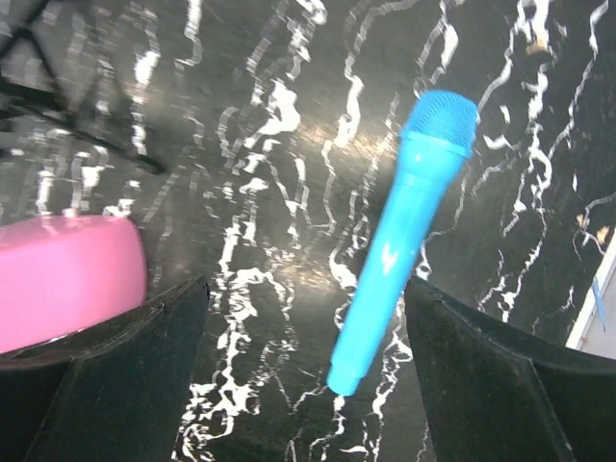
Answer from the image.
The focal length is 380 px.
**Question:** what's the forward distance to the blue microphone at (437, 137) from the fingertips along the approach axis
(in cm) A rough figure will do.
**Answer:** Roughly 12 cm.

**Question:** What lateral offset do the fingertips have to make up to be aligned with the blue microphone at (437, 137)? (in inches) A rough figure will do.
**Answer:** 3 in right.

